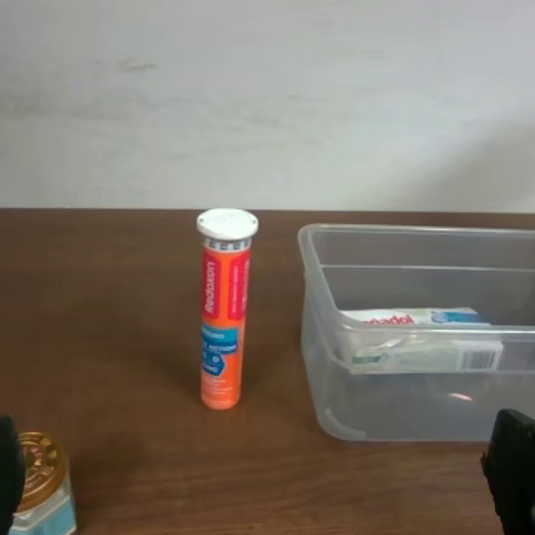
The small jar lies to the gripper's left.
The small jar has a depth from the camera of 8.6 inches.
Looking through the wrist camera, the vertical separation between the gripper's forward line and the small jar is 4.8 inches down.
